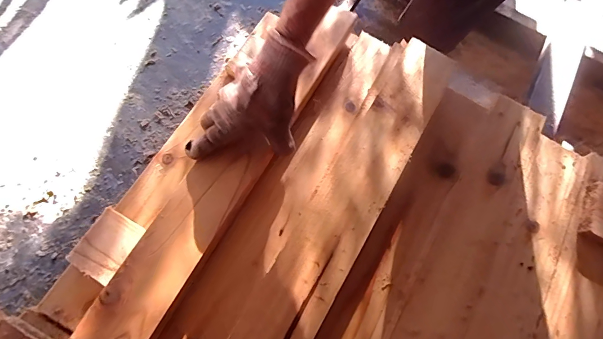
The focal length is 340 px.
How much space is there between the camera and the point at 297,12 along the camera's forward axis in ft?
1.030

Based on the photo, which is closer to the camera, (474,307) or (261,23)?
(474,307)

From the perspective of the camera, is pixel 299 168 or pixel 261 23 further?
pixel 261 23

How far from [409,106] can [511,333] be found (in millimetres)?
286

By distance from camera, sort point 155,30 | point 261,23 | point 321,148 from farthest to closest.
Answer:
point 155,30
point 261,23
point 321,148

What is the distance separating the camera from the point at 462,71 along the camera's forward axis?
78.1 cm

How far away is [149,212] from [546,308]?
1.619 ft

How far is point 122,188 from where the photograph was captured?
0.630 m

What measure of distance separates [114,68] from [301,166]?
536 millimetres

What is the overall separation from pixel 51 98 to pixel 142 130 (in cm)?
20.8

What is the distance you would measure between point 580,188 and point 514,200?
97 mm

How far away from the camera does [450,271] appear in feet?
1.297

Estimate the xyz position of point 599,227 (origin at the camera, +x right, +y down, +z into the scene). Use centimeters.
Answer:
(36.0, 7.1, 40.7)

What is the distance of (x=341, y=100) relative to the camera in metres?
0.459

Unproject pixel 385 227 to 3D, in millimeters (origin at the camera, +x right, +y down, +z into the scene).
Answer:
(102, 71, 407)

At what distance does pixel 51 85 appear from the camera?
0.704 meters

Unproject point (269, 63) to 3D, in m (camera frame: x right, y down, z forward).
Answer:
(-0.032, -0.105, 0.335)

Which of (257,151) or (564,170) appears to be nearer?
(257,151)

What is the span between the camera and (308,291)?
341 millimetres

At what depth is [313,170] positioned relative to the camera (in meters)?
0.423

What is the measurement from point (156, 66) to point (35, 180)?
31.9cm

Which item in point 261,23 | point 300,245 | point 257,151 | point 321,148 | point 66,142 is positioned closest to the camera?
point 300,245

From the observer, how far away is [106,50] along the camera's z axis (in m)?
0.734
